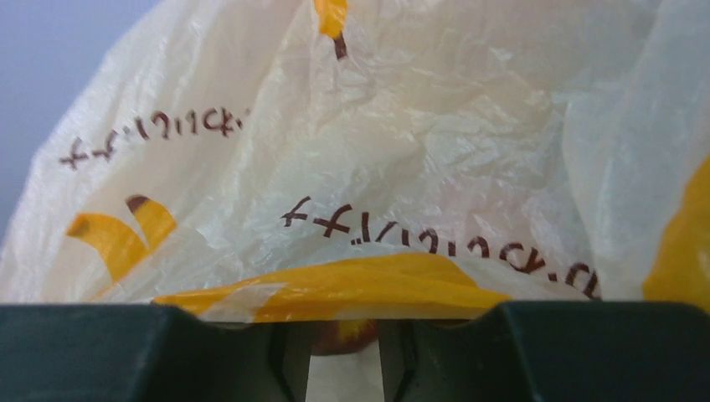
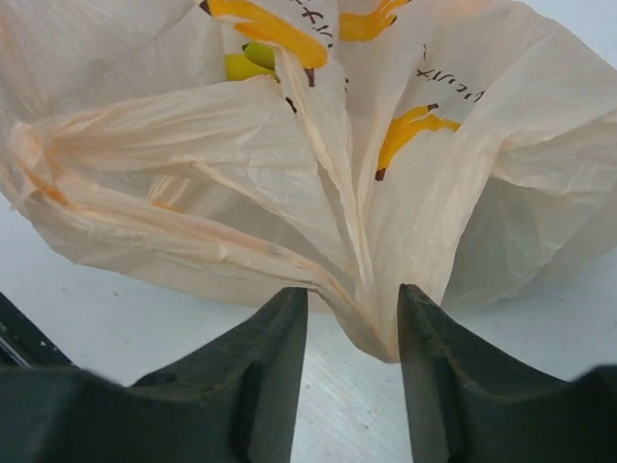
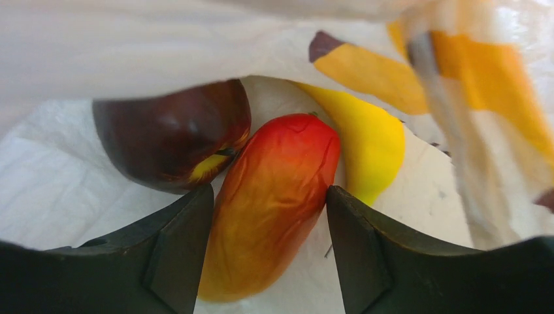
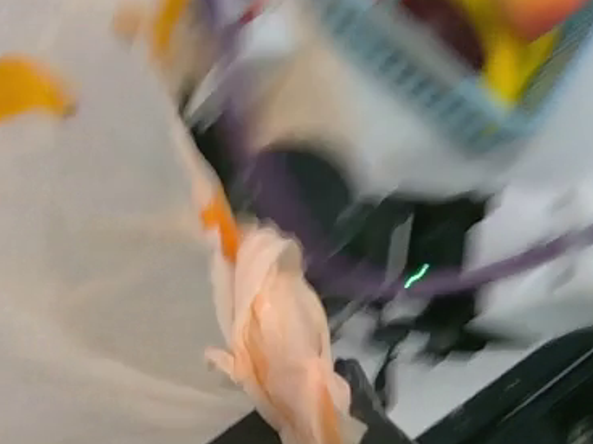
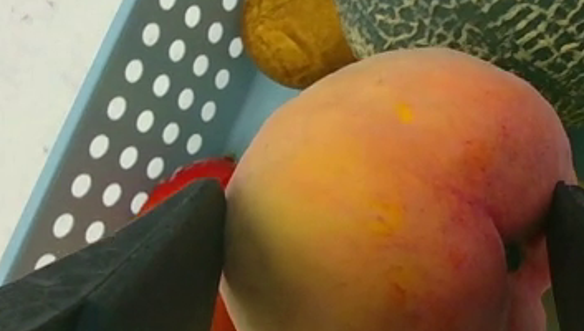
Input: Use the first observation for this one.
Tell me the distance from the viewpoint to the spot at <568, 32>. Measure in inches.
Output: Estimated at 6.9 inches.
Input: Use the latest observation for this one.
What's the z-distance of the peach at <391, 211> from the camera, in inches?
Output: 4.5 inches or so.
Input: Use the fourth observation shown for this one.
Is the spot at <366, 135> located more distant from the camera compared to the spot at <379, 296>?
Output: Yes
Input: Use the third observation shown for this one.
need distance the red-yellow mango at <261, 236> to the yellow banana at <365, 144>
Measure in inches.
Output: Roughly 3.0 inches.
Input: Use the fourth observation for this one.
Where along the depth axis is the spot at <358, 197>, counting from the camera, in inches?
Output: It's 11.3 inches away.
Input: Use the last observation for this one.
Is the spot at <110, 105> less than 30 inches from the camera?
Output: Yes
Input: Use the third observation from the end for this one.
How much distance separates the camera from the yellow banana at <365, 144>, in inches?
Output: I'd estimate 6.2 inches.
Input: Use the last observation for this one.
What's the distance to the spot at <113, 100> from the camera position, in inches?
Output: About 10.5 inches.
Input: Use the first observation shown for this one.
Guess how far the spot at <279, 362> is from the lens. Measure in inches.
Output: Somewhere near 2.7 inches.
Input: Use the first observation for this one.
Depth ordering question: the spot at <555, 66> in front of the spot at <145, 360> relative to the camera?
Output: No
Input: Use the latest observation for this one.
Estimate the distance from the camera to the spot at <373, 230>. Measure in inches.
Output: Looks like 4.5 inches.
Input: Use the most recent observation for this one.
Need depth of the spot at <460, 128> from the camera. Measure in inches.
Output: Looks like 4.8 inches.
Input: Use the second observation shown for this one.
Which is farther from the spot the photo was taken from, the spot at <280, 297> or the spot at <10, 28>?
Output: The spot at <10, 28> is farther.
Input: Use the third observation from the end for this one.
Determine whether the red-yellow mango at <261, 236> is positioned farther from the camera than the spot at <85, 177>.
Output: No
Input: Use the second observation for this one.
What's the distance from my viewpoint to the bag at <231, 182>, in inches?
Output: Close to 7.0 inches.
